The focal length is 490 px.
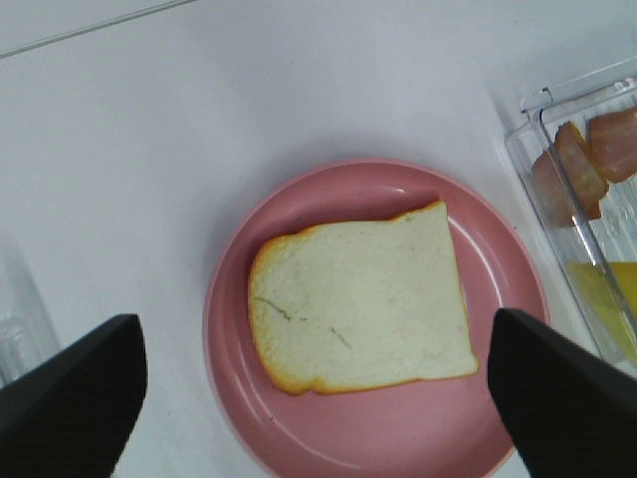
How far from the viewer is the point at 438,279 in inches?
11.98

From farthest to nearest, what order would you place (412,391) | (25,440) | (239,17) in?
(239,17)
(412,391)
(25,440)

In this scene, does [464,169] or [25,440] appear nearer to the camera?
[25,440]

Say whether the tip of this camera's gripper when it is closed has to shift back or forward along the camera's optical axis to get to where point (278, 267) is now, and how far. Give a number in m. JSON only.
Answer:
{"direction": "forward", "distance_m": 0.173}

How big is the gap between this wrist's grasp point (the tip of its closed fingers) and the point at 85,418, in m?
0.052

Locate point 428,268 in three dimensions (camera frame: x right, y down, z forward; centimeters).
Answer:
(6.9, 3.2, 30.5)

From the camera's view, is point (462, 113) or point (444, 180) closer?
point (444, 180)

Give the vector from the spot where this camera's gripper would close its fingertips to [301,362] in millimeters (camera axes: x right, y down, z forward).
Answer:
(-9, 54, 168)

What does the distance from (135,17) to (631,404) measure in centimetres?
34.3

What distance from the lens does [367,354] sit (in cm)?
29.4

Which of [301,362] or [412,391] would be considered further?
[412,391]

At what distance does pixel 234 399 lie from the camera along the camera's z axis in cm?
28.7

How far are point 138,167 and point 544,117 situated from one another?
261 millimetres

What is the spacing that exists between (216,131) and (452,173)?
16.4 cm

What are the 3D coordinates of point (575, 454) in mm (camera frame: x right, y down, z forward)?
(45, 42, 87)

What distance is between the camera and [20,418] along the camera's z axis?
0.244 feet

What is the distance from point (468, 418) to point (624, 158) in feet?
0.695

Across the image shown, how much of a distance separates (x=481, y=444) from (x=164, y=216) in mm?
242

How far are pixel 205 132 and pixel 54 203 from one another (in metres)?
0.102

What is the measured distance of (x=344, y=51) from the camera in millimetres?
344

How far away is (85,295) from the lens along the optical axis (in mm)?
301

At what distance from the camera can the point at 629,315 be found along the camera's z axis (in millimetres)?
292

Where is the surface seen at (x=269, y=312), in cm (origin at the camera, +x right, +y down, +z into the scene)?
(-2.8, 5.6, 29.0)

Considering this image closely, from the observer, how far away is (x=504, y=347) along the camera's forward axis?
113 millimetres

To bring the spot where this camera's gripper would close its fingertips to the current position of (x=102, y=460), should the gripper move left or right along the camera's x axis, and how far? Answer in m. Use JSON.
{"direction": "left", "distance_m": 0.043}

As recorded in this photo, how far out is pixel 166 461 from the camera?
0.296 meters

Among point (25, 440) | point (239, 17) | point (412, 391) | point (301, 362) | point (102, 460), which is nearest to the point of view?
point (25, 440)
